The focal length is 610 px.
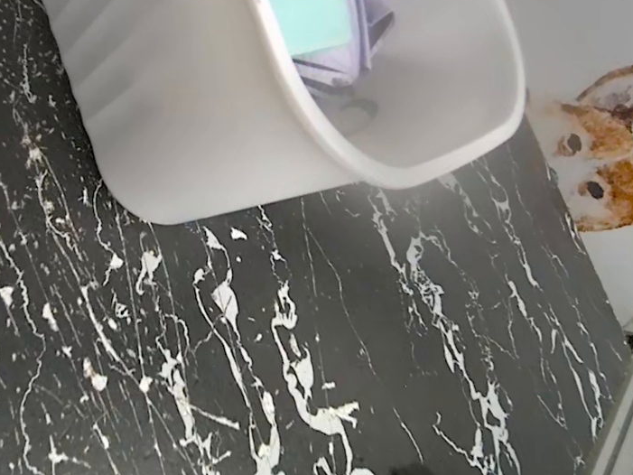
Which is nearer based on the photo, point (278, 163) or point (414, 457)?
point (278, 163)

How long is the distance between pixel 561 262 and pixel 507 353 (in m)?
0.14

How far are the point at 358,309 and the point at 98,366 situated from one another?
6.86 inches

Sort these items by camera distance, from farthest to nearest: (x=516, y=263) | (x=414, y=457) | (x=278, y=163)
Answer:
1. (x=516, y=263)
2. (x=414, y=457)
3. (x=278, y=163)

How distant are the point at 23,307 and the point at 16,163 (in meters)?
0.06

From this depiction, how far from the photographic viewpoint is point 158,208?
0.840ft

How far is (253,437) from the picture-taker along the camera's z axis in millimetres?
307

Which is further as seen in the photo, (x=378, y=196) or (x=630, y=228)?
(x=630, y=228)

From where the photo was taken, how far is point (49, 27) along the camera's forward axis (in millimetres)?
258

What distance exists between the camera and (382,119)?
311 mm

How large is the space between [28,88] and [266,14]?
139mm

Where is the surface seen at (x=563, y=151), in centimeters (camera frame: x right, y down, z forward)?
(24.0, -8.7, 67.9)

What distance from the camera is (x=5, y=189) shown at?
23.2 cm

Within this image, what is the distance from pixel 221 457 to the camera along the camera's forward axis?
29.1 centimetres

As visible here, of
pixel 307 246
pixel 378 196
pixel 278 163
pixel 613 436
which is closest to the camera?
pixel 278 163

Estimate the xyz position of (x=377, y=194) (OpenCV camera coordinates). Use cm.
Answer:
(3.6, -2.9, 42.3)

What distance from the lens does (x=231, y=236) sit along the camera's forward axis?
32.0 centimetres

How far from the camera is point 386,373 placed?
39.1cm

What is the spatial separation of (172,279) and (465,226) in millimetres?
273

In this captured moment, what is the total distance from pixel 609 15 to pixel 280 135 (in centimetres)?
52.9

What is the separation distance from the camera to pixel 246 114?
0.19 metres

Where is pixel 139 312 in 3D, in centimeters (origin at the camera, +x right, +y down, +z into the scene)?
(-8.1, 3.2, 27.0)
